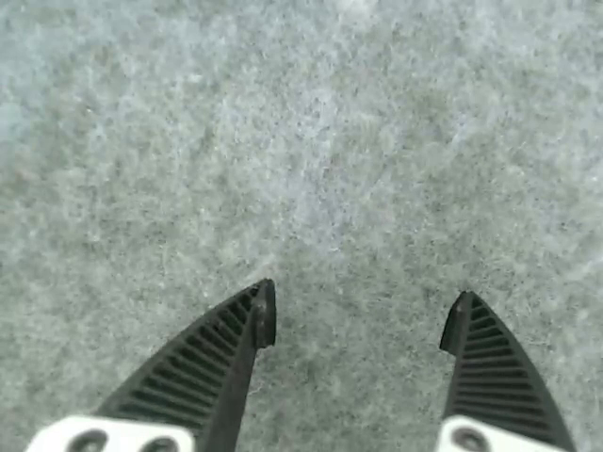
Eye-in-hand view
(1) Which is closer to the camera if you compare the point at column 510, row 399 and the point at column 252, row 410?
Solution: the point at column 510, row 399
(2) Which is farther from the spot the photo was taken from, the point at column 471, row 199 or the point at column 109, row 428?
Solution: the point at column 471, row 199
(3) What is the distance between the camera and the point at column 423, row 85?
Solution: ~5.8 inches
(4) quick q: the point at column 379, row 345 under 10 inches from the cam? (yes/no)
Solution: yes
